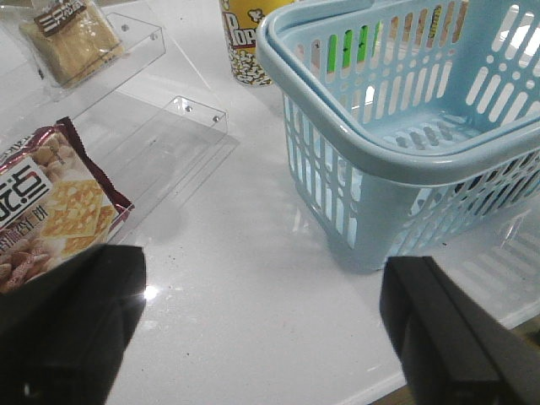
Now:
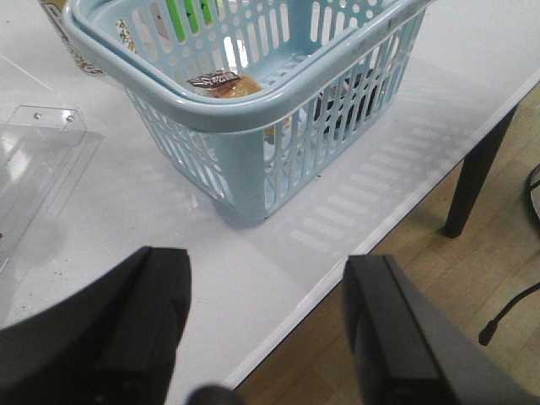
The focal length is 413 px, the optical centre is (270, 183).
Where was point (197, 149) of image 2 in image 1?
[339, 183]
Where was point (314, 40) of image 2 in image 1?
[469, 103]
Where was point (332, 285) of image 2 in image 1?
hidden
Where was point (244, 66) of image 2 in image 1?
[390, 111]
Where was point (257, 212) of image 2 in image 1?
[373, 262]
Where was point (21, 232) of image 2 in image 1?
[149, 208]
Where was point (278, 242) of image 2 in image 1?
hidden
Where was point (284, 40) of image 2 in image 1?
[437, 96]
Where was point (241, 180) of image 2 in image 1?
[375, 227]
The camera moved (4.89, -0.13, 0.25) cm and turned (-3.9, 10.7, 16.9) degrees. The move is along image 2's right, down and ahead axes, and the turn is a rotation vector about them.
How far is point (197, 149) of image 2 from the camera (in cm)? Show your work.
Match in image 1: (339, 183)
Lens distortion: small
With the camera's turn undone = (339, 183) rotated by (3.9, -10.7, -16.9) degrees = (255, 147)
Shift in x = 255 - 197 = 58 px
Pixels from centre = 255 - 270 = -15 px
Depth = (focal length * move right - pixels from centre * move ahead) / shift = (413 * 4.89 - (-15) * 0.25) / 58 = (2019.57 - (-3.75)) / 58 = 2023.32 / 58 = 34.9 cm
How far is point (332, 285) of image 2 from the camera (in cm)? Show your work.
Match in image 1: hidden, so can't triangulate
Depth ≈ 37.7 cm
